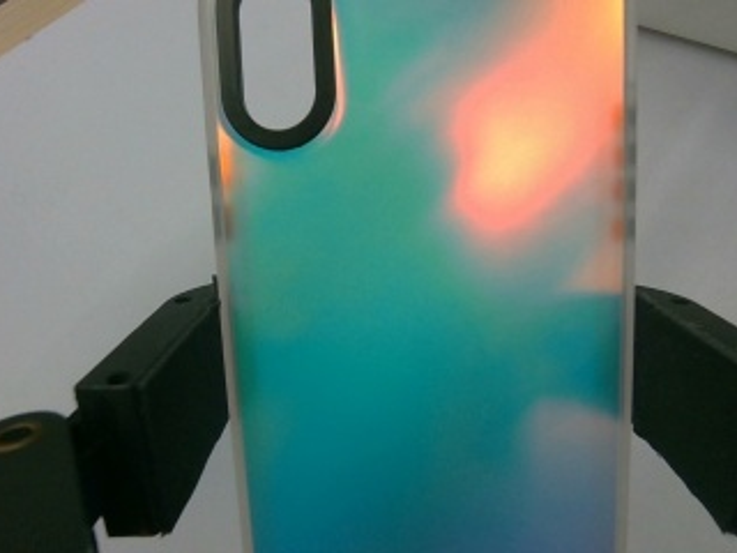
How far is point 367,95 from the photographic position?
72 mm

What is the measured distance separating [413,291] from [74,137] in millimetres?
257

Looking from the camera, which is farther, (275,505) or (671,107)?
(671,107)

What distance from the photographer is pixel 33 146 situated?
26.2 centimetres

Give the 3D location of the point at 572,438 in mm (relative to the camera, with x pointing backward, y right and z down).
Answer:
(-80, 33, 26)

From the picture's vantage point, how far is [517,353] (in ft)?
0.252

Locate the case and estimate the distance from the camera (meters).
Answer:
(424, 300), 0.076 meters

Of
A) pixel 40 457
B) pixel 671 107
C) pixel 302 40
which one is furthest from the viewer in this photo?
pixel 302 40

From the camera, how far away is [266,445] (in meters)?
0.080

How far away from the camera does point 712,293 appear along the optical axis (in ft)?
0.613

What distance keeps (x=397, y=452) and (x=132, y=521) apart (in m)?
0.040

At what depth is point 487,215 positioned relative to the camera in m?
0.074

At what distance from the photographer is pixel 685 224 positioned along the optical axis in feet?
0.667

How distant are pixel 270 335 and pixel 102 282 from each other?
0.169m

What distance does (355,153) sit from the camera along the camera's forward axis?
0.073 m

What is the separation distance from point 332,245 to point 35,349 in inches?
7.15

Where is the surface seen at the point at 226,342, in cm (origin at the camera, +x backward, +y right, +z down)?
(-8.0, -2.2, 1.0)

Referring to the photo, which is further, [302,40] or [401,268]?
[302,40]
